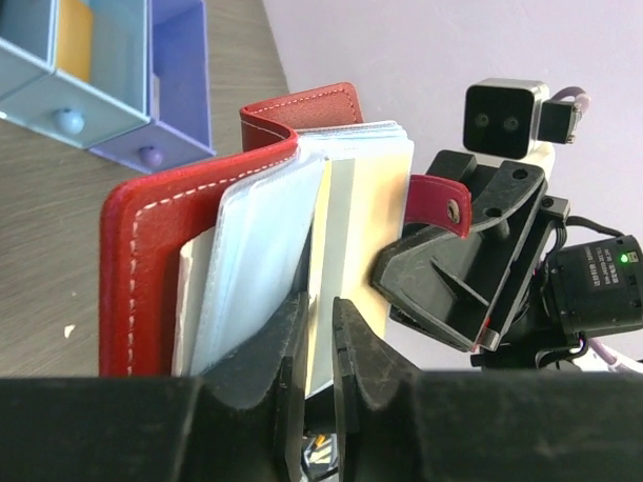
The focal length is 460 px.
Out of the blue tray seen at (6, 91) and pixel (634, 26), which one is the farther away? pixel (634, 26)
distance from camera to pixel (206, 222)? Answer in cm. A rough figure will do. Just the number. 10
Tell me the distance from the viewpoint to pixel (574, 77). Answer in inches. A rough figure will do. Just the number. 25
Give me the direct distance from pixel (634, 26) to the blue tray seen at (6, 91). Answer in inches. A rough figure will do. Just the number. 28
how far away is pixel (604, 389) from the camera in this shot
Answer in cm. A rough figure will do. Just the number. 3
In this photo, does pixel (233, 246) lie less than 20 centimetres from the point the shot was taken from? yes
